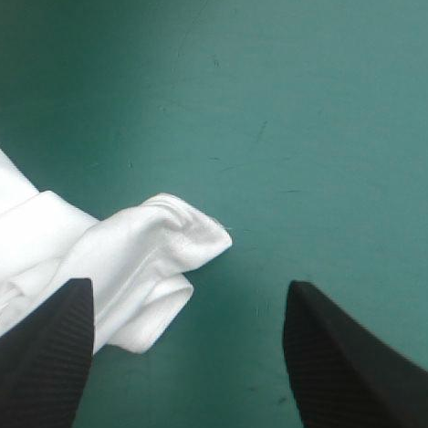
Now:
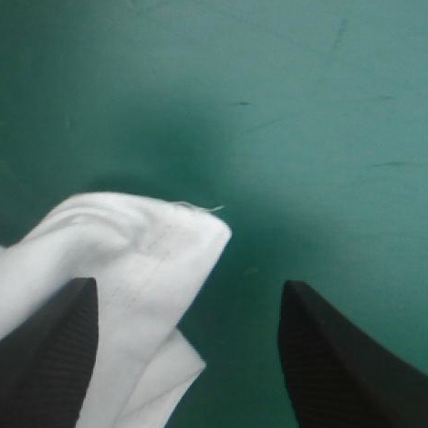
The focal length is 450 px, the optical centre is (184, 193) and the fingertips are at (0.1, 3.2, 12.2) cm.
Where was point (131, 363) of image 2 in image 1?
[156, 275]
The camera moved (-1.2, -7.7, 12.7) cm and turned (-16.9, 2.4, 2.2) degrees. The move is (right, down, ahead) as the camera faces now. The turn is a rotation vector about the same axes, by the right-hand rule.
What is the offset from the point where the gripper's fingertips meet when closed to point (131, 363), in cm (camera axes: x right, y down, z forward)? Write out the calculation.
Same point in image 1: (156, 275)
Lens distortion: small
Without the rotation = (156, 275) rotated by (16.9, -2.4, -2.2) degrees = (138, 143)
Parallax in y = 143 - 363 = -220 px
Pixels from centre = 143 - 193 = -50 px
Depth = (focal length · move down - pixels from centre · move ahead) / parallax = (450 · (-7.7) - (-50) · 12.7) / (-220) = (-3465 - (-635)) / (-220) = -2830 / (-220) = 12.9 cm
Right of the camera = (x - centre x) · depth / focal length = (131 - 184) · 12.9 / 450 = -1.5 cm
Down from the camera = (y - centre y) · depth / focal length = (363 - 193) · 12.9 / 450 = 4.9 cm
From the fingertips = (right, down, depth) - fingertips = (-1.5, 4.9, 12.9) - (0.1, 3.2, 12.2) = (-1.6, 1.7, 0.7) cm
Between the fingers? maybe
